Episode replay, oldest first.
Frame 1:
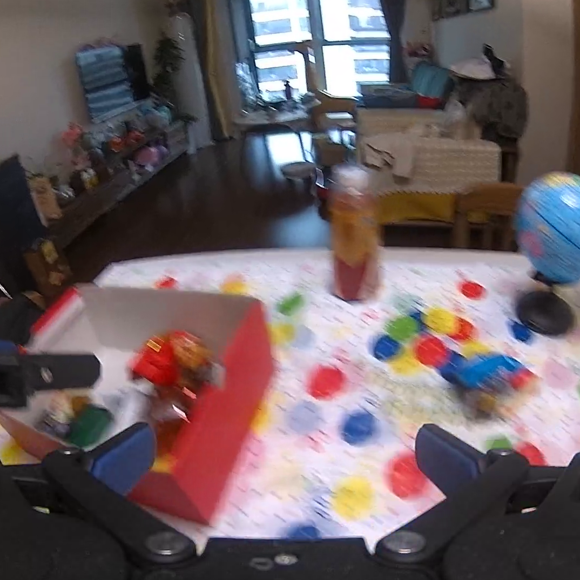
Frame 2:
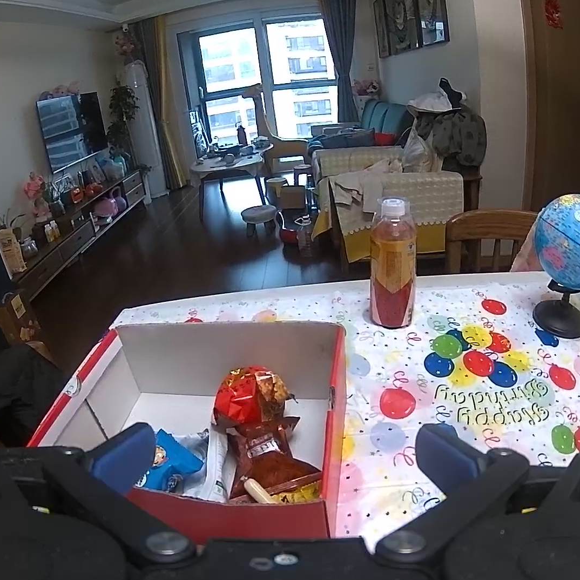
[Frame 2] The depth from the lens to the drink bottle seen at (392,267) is 53 centimetres.
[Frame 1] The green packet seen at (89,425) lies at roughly 43 centimetres from the camera.
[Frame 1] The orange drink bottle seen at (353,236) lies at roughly 50 centimetres from the camera.
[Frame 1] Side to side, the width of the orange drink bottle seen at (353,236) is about 7 centimetres.
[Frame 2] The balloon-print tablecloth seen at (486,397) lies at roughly 44 centimetres from the camera.
